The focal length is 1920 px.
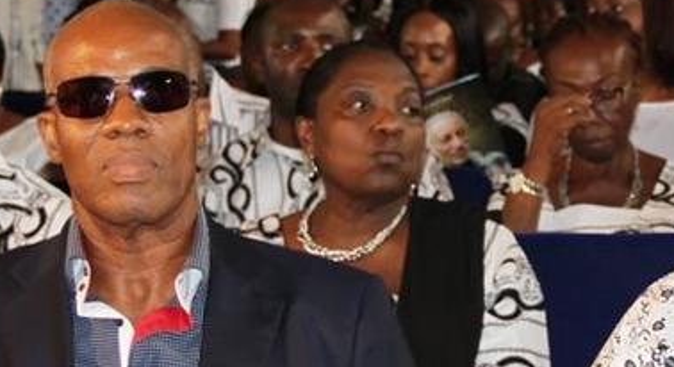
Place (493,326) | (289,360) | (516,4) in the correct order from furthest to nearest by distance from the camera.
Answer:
(516,4) > (493,326) > (289,360)

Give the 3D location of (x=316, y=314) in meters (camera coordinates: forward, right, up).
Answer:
(2.48, -0.03, -0.17)

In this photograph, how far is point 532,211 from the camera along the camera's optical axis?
173 inches

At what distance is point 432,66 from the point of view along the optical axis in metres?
6.20

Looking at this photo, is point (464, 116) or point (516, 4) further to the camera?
point (516, 4)

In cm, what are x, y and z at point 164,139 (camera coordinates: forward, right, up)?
(257, -23, 6)

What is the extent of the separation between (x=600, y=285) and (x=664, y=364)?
1.18 meters

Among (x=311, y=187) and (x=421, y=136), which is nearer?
(x=421, y=136)

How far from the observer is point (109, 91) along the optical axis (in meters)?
2.59

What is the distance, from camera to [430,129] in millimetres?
5536

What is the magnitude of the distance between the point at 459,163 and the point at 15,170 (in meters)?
2.02

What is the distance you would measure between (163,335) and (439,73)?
3.77m

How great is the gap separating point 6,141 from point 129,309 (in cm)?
252

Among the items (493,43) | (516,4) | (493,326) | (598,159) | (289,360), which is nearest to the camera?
(289,360)

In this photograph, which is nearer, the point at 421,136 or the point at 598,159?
the point at 421,136

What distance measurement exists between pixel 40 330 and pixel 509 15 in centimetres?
589

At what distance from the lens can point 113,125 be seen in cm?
257

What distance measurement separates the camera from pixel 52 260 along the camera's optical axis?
2591mm

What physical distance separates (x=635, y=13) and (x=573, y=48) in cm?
206

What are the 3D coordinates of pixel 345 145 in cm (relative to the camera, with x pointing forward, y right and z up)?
(384, 2, 8)

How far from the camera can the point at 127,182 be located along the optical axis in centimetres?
256

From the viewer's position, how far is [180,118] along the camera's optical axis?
8.53 ft

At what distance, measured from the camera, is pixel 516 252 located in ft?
11.6
